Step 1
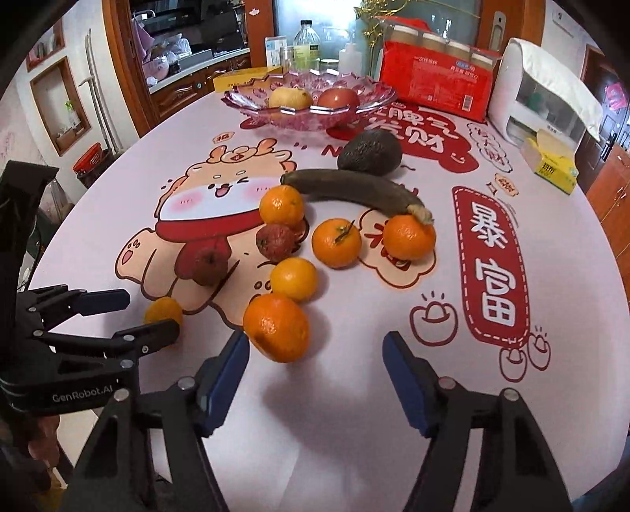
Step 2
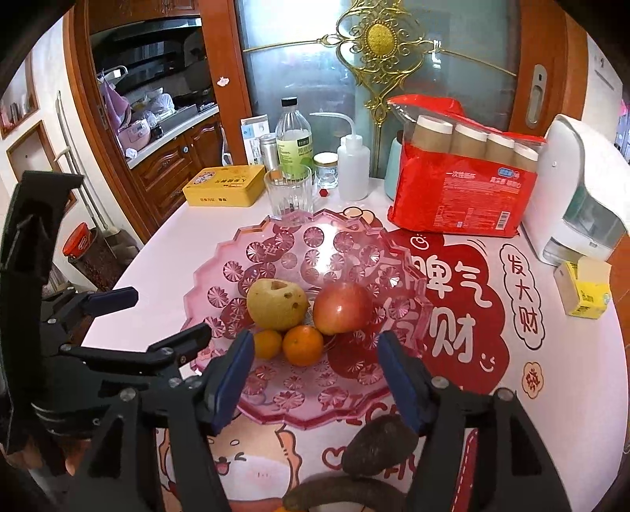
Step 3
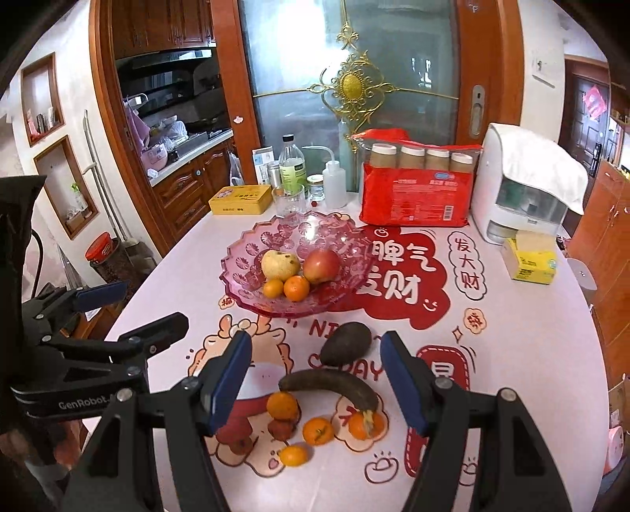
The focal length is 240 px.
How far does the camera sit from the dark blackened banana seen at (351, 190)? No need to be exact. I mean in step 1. Roughly 22 cm.
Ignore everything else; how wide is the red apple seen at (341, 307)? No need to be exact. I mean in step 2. My estimate is 7 cm.
